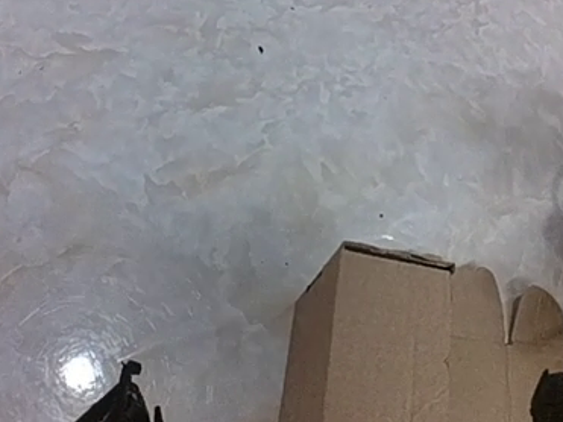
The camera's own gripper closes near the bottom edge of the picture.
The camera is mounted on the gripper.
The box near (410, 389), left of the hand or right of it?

right

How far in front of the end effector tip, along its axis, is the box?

6.6 cm

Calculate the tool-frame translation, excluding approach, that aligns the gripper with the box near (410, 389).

2.8 cm right, 8.0 cm down

